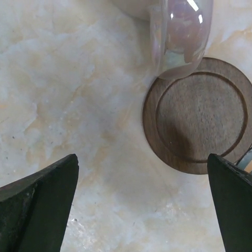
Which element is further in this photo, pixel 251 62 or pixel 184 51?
pixel 251 62

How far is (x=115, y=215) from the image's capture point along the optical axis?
0.624 feet

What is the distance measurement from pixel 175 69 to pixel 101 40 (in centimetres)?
9.3

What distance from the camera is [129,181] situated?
18.6 cm

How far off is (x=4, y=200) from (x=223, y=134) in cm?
14.9

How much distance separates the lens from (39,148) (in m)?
0.191

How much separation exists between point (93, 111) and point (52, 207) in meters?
0.089

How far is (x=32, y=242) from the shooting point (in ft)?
0.301

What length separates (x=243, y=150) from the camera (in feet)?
0.551

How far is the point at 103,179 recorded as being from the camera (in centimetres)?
18.8

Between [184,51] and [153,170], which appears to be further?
[153,170]

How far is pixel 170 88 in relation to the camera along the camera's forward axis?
0.171 meters

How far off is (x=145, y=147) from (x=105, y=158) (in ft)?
0.109

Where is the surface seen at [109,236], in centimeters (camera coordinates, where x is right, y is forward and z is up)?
(-1.4, 19.3, -9.4)

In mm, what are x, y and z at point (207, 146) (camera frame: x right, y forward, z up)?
(64, 172, -16)

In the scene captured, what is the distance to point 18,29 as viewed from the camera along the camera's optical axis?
0.182 metres

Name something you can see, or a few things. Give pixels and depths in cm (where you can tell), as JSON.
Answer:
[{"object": "round dark-brown wooden coaster", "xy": [201, 115], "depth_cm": 17.1}, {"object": "pale-grey translucent glass cup", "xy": [181, 31]}]

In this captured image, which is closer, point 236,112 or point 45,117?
point 236,112
